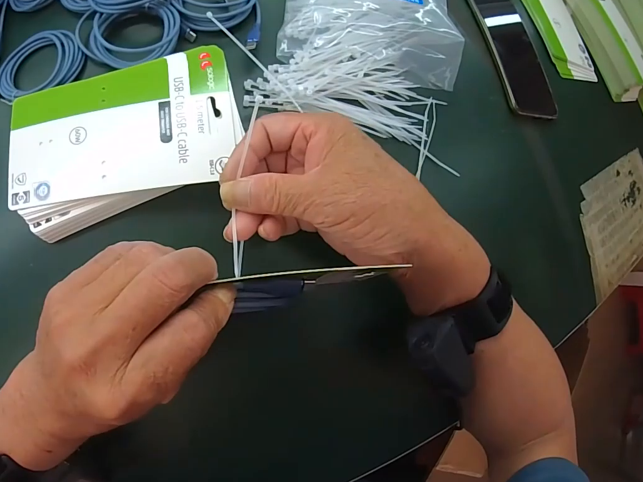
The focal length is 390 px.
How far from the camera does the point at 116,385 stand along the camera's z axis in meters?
0.13

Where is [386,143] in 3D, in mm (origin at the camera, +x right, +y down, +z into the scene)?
(58, -81, 314)

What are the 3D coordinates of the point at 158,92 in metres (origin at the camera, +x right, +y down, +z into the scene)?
(-0.114, -0.114, 0.251)

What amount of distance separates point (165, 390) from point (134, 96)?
215mm

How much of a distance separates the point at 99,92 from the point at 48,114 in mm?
44

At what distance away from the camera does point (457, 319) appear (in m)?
0.24

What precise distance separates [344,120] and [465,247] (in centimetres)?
10.3

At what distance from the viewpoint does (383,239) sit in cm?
21.0

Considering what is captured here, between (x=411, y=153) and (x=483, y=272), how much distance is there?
0.432ft

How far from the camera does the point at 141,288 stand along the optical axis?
0.458 ft

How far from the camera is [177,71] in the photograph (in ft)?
0.84

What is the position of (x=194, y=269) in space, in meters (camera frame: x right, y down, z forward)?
(-0.054, 0.012, 0.156)

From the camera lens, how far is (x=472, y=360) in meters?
0.24

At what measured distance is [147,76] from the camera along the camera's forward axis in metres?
0.25

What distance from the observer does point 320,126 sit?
0.22m

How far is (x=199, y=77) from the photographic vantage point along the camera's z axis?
25.8 centimetres

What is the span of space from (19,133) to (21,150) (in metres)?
0.01
